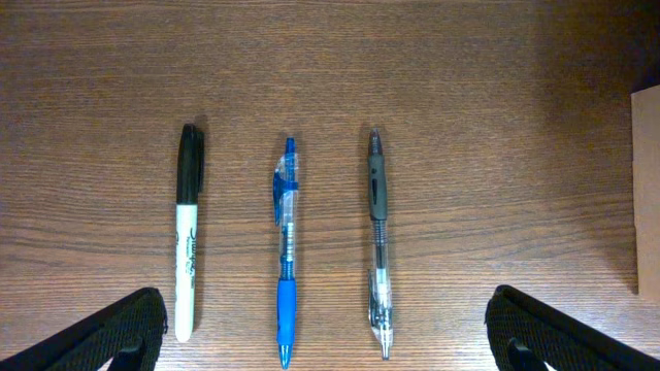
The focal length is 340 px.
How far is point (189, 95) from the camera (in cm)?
21.8
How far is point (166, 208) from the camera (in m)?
0.217
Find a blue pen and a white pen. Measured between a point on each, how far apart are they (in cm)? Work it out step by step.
Blue pen: pixel (285, 178), depth ≈ 20.9 cm
White pen: pixel (191, 147), depth ≈ 20.7 cm
Offset across the image ≈ 6.1 cm
Depth offset = 20.9 - 20.7 = 0.2 cm
Straight-line distance = √(offset across the image² + depth offset²) = √(6.1² + 0.2²) = 6.1 cm
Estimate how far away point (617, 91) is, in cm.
21.8
